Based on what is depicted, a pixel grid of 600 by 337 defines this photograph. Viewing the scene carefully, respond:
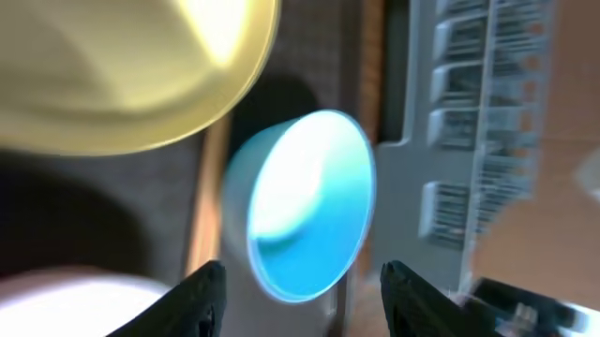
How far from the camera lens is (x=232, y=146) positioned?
0.193 metres

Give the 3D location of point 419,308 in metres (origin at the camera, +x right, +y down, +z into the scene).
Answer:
(0.025, 0.029, 0.064)

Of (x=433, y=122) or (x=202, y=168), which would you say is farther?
(x=433, y=122)

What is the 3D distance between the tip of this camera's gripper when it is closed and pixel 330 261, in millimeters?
133

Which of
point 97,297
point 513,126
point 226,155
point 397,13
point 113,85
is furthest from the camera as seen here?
point 513,126

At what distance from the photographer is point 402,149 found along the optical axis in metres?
0.312

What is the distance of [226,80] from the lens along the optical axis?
171mm

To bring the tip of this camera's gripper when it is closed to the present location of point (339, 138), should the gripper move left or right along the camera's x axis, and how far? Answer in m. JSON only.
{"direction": "right", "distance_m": 0.028}

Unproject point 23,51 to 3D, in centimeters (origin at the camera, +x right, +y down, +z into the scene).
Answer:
(-10.7, -4.5, 11.6)

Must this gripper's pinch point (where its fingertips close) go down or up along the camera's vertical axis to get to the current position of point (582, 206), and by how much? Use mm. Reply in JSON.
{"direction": "down", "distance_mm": 54}

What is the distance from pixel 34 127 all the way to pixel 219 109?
7.6 centimetres

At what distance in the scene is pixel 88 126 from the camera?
0.129 metres

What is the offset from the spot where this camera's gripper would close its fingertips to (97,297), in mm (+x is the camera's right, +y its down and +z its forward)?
(-69, 10, 8)

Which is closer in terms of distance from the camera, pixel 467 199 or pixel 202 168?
pixel 202 168

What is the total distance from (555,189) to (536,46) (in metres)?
0.371

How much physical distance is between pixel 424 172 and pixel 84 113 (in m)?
0.276

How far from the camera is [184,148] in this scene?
0.554 feet

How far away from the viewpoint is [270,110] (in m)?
0.213

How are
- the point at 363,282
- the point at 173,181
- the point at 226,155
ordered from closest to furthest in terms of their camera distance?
the point at 173,181
the point at 226,155
the point at 363,282

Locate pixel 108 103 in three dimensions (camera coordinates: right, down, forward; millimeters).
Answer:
(-88, -30, 137)

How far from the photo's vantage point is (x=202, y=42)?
166 millimetres

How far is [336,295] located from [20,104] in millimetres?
283

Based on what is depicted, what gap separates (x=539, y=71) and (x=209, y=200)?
2.333ft

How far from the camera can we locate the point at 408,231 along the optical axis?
32.1 cm

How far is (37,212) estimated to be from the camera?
4.91 inches

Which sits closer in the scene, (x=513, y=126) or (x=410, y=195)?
(x=410, y=195)

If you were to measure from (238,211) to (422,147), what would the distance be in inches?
8.21
